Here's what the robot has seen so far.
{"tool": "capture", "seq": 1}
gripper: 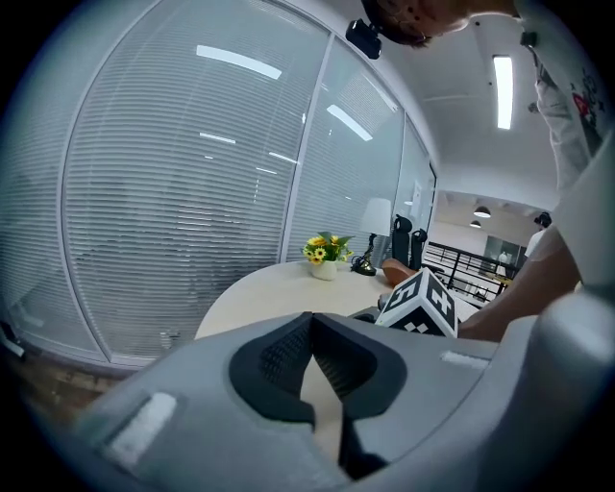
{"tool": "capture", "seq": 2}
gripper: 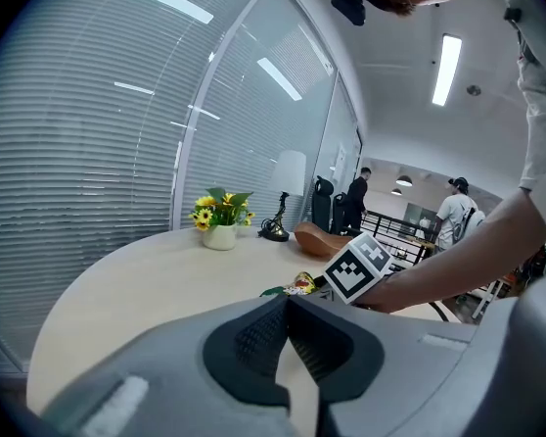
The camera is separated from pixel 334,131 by 143.1 centimetres.
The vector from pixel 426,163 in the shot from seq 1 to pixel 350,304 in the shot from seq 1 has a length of 263.4 centimetres.
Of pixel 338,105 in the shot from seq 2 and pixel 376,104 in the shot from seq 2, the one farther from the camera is pixel 376,104 in the shot from seq 2.
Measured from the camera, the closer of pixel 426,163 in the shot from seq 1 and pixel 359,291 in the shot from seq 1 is pixel 359,291 in the shot from seq 1.
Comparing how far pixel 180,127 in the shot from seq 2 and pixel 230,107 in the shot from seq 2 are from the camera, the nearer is pixel 180,127 in the shot from seq 2.
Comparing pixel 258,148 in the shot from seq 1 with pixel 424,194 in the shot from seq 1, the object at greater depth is pixel 424,194 in the shot from seq 1.
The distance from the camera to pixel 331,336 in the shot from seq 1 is 8.1 centimetres.
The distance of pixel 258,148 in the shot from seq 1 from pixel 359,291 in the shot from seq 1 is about 72.4 centimetres.
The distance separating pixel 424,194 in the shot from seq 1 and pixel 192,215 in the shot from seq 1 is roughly 277.1 centimetres.
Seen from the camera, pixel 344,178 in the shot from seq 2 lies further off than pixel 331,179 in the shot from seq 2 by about 47.9 centimetres.
